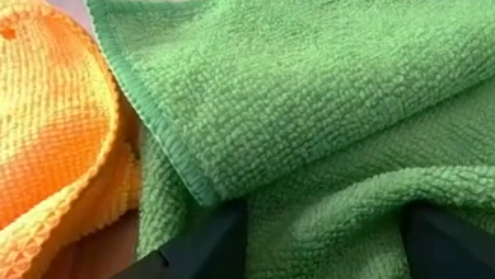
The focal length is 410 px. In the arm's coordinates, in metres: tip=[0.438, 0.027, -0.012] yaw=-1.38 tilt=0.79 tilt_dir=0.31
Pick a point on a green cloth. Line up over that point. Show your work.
Green cloth: pixel (448, 61)
Spot straight below the gripper: (332, 219)
Error right in the image ≈ 0.031 m
Error up in the image ≈ 0.034 m
Image right, in the arm's axes = (cos(yaw), sin(yaw)) = (cos(-1.38), sin(-1.38)) = (0.190, -0.982)
Image up, in the arm's axes = (-sin(yaw), cos(yaw)) = (0.982, 0.190)
Move = error right · image right + error up · image up = 0.031 · (0.190, -0.982) + 0.034 · (0.982, 0.190) = (0.039, -0.024) m
New position = tip + move = (0.438, 0.027) + (0.039, -0.024) = (0.477, 0.003) m
Length of the move = √(0.039² + (-0.024)²) = 0.046 m
Lined up before the move (within 0.02 m)? 0.046 ≥ 0.02, so no
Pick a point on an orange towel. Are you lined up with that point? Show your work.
Orange towel: pixel (13, 163)
Spot straight below the gripper: (332, 219)
Error right in the image ≈ -0.073 m
Error up in the image ≈ 0.008 m
Image right, in the arm's axes = (cos(yaw), sin(yaw)) = (cos(-1.38), sin(-1.38)) = (0.190, -0.982)
Image up, in the arm's axes = (-sin(yaw), cos(yaw)) = (0.982, 0.190)
Move = error right · image right + error up · image up = -0.073 · (0.190, -0.982) + 0.008 · (0.982, 0.190) = (-0.006, 0.073) m
New position = tip + move = (0.438, 0.027) + (-0.006, 0.073) = (0.432, 0.100) m
Length of the move = √((-0.006)² + 0.073²) = 0.073 m
Lined up (within 0.02 m)? 0.073 ≥ 0.02, so no
